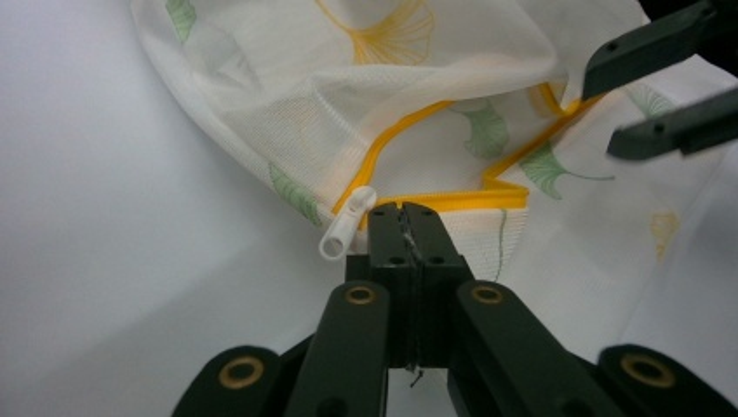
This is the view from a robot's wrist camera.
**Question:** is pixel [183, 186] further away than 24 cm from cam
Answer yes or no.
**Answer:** No

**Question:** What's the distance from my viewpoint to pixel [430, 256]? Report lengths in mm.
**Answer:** Depth: 79 mm.

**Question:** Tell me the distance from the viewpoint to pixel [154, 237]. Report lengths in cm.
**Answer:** Estimated at 13.8 cm.

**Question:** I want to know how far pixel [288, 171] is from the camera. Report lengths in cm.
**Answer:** 12.8 cm, roughly.

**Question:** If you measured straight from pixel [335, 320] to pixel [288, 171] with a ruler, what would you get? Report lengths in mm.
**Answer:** Just about 75 mm.

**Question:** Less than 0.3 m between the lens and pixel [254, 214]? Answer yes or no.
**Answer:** Yes

